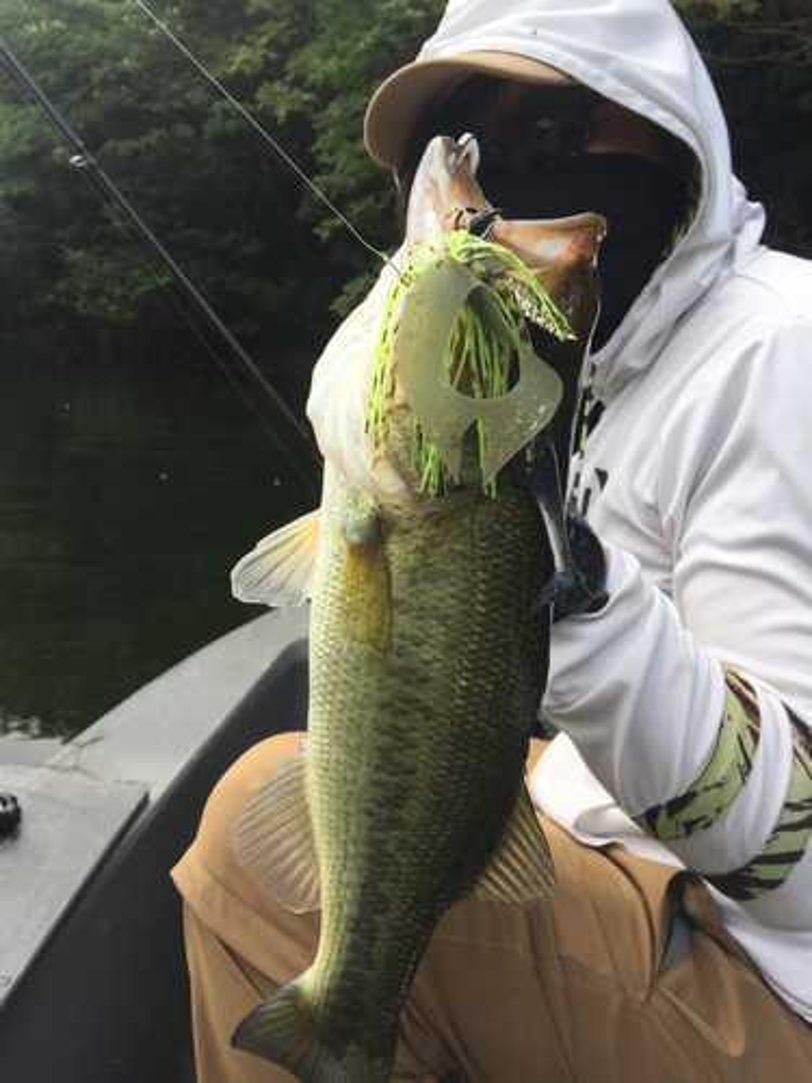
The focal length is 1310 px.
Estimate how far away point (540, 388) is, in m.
0.699
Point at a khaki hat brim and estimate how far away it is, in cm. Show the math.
Position in the image: (431, 92)
Opposite edges: (364, 128), (529, 57)
Size in pixels = sqrt((529 - 364)^2 + (128 - 57)^2) = 180 px
Actual size ≈ 14.0 cm
Depth = focal length * actual size / size in pixels = 1310 * 14.0 / 180 = 101.9 cm
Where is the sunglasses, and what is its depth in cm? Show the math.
Position in the image: (540, 131)
Opposite edges: (481, 165), (600, 98)
Size in pixels = sqrt((600 - 481)^2 + (165 - 98)^2) = 137 px
Actual size ≈ 10.5 cm
Depth = focal length * actual size / size in pixels = 1310 * 10.5 / 137 = 100.4 cm
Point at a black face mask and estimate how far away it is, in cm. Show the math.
Position in the image: (611, 198)
Opposite edges: (492, 165), (661, 258)
Size in pixels = sqrt((661 - 492)^2 + (258 - 165)^2) = 193 px
Actual size ≈ 14.9 cm
Depth = focal length * actual size / size in pixels = 1310 * 14.9 / 193 = 101.1 cm
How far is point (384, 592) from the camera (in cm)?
76.3
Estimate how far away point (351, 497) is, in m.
0.773
